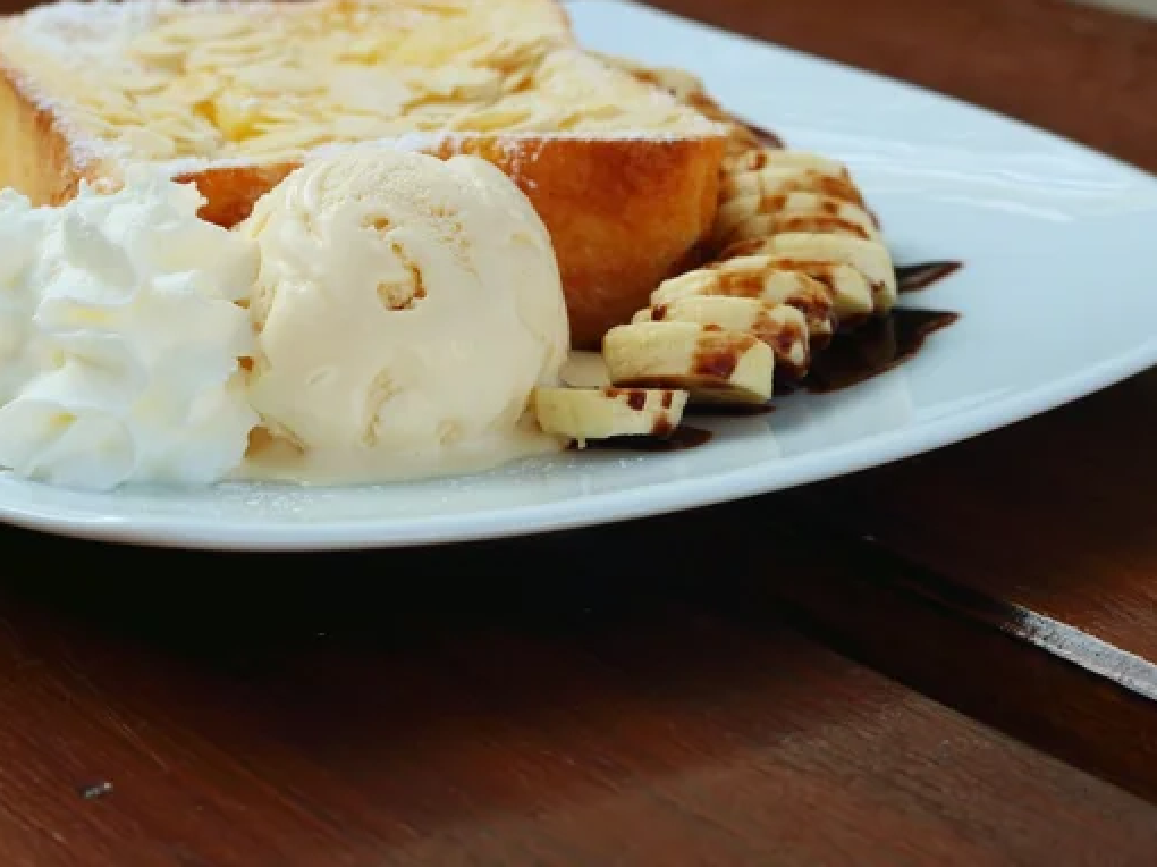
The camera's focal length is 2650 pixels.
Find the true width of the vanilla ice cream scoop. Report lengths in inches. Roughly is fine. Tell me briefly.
About 2 in.

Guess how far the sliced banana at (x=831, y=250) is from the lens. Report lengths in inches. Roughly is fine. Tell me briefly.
Depth: 21 in.

